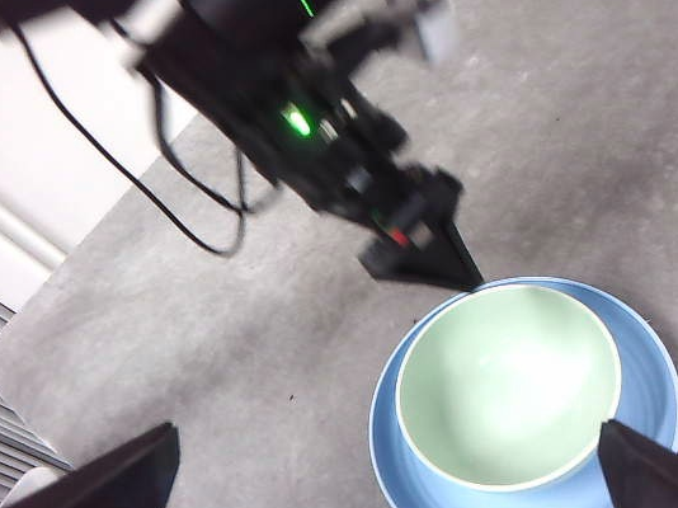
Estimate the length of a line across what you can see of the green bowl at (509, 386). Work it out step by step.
Actual size ≈ 13.4 cm
Edge pixels: (461, 482), (557, 290)
Size in the image = √((557 - 461)² + (482 - 290)²) = 215 px
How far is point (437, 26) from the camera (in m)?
0.26
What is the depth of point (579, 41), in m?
0.58
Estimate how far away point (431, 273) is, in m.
0.34
